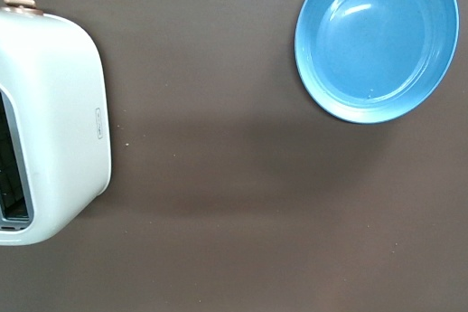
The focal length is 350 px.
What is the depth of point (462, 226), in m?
0.560
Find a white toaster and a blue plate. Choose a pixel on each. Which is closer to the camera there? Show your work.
White toaster: pixel (51, 95), depth ~ 32.5 cm
Blue plate: pixel (376, 46), depth ~ 44.0 cm
Comparison: 32.5 < 44.0
Closer: white toaster
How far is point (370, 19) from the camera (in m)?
0.427
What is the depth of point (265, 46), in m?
0.441
